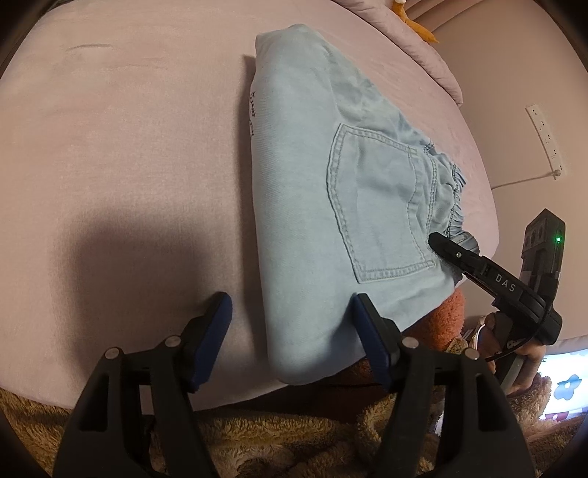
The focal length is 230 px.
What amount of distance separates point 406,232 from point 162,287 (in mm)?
173

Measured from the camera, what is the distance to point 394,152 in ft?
0.511

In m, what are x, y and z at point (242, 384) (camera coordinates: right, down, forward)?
(-0.028, 0.078, 0.101)

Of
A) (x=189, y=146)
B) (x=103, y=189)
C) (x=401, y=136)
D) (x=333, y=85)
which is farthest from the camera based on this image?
(x=401, y=136)

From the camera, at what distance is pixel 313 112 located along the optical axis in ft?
0.384

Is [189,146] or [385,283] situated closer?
[189,146]

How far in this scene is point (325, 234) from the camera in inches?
4.45

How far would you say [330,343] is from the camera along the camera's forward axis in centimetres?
10.5

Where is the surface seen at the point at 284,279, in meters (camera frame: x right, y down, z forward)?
(-0.004, 0.018, 0.100)

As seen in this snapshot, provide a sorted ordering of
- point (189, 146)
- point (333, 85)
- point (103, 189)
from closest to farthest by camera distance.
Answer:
point (103, 189) < point (189, 146) < point (333, 85)

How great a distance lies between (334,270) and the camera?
113 millimetres

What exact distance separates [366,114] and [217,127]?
10.5 cm

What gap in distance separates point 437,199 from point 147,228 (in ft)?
0.780

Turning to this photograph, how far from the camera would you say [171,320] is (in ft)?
0.298

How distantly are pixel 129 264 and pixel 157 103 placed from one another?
0.098 metres

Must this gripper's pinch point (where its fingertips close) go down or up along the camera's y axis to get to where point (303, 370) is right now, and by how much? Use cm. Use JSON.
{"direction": "down", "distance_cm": 2.9}

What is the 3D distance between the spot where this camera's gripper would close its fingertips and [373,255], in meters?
0.056

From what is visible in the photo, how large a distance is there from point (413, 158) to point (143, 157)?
202mm

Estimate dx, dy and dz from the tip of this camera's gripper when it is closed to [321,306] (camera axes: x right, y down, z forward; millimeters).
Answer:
(13, -3, -27)

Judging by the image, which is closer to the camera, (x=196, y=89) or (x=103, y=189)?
(x=103, y=189)

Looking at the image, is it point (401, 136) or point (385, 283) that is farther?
point (401, 136)

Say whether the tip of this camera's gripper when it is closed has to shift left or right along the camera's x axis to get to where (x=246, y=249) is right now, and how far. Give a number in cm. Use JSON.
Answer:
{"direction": "left", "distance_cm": 2.5}

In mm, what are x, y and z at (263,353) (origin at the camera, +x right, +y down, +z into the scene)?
(-17, 62, 111)

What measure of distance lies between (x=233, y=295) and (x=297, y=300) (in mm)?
34

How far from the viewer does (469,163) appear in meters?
0.472

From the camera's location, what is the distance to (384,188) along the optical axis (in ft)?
0.497

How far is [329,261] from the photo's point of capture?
11.1 centimetres
